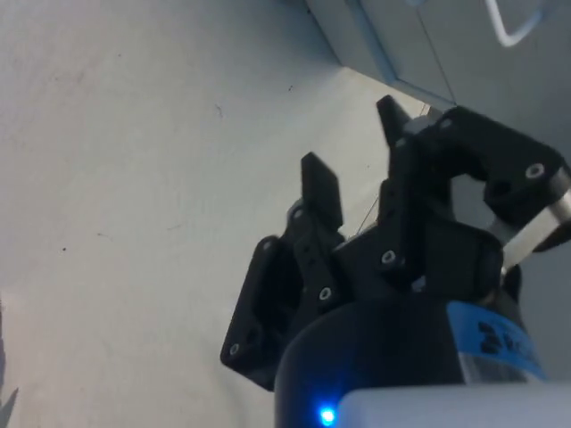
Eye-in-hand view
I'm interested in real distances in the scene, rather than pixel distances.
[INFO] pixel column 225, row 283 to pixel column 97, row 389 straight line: 18.4 cm
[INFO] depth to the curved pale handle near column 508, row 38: 27.1 cm
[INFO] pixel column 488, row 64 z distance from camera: 34.9 cm
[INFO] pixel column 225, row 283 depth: 64.1 cm
